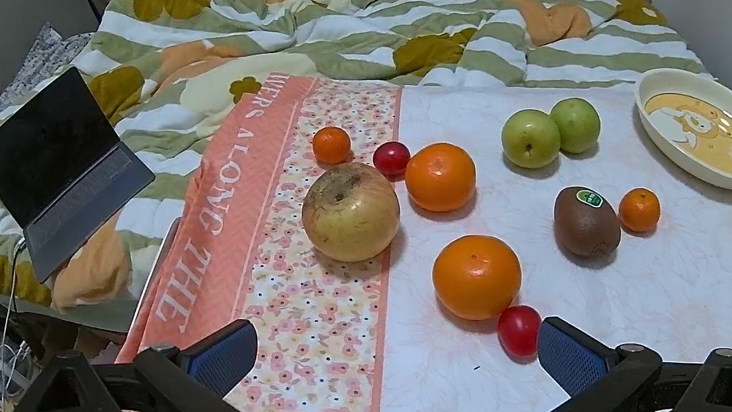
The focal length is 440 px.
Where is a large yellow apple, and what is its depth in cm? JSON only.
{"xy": [351, 212], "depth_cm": 29.6}
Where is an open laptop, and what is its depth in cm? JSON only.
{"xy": [61, 167], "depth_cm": 70.2}
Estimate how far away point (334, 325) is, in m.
0.304
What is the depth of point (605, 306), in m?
0.299
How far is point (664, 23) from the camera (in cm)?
100.5
